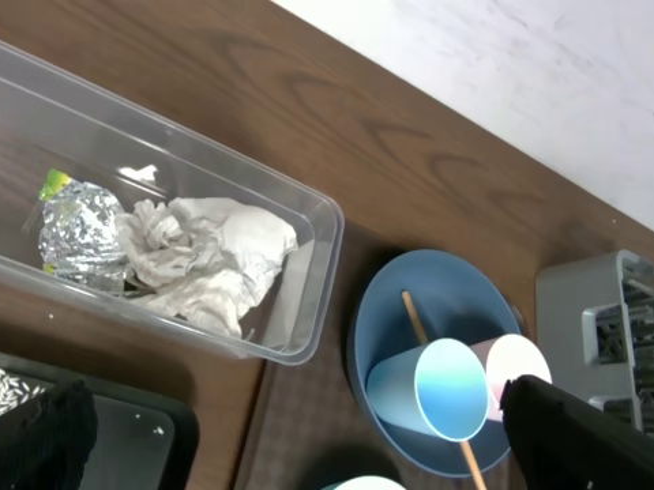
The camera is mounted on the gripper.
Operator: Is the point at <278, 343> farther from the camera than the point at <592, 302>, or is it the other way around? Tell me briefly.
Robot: The point at <592, 302>, I'd say.
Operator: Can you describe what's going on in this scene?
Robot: A brown wood-grain surface is seen from above, with a clear plastic bin holding crumpled white paper and silvery foil. To the right, a blue bowl holds two cups and a thin wooden-looking stick, beside a grey slotted holder. A dark tray with some shiny bits sits at the lower left, and dark gripper parts show at the edges.
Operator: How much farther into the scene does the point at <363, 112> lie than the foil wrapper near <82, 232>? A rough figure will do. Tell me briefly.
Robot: My estimate is 23 centimeters.
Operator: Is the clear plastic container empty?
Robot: No, it has crumpled white paper and a shiny foil wrapper in it.
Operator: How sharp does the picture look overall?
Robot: Slightly soft, but clear enough
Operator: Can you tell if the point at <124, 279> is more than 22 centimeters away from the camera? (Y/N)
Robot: Y
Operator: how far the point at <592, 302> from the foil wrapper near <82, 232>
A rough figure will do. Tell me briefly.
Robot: My estimate is 51 centimeters.
